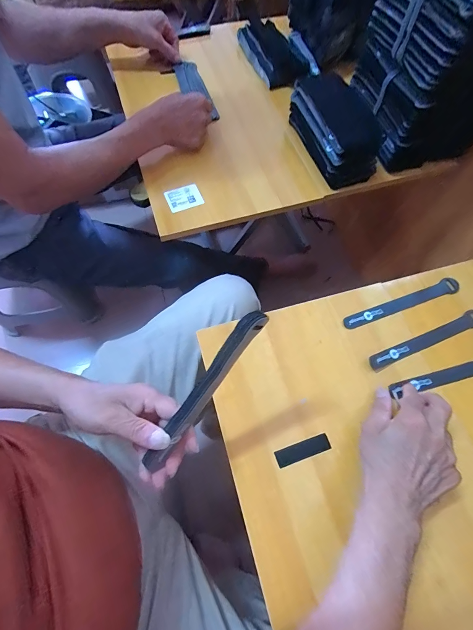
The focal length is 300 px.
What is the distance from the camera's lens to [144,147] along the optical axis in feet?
1.703

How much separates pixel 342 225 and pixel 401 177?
1.309 ft

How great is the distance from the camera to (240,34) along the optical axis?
27.85 inches

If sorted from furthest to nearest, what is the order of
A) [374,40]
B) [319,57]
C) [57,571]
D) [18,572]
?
[319,57] > [374,40] > [57,571] > [18,572]

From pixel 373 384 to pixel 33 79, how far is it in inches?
56.01

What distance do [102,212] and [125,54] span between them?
1.754 feet

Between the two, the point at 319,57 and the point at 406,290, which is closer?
the point at 406,290

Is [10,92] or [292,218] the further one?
[292,218]

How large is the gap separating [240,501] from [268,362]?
16.9 cm

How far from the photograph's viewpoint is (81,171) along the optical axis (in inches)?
18.42

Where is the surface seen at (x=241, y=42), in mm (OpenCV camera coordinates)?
(12, -646, 701)

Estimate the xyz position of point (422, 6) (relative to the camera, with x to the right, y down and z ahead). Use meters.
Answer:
(0.265, -0.438, 0.420)

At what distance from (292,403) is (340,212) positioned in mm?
778

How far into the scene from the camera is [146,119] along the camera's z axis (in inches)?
19.46

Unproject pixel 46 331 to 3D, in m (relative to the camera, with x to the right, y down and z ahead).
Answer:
(-0.593, 0.053, 0.921)

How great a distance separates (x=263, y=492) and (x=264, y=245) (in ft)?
2.584

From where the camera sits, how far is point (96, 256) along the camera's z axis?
0.621 m

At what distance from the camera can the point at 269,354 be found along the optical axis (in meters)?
0.417

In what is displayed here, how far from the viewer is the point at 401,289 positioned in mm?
458

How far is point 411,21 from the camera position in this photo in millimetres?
440

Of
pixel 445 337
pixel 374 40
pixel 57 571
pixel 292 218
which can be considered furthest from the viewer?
pixel 292 218

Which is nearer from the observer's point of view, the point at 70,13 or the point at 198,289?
the point at 198,289

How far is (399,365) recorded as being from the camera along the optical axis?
1.347 feet
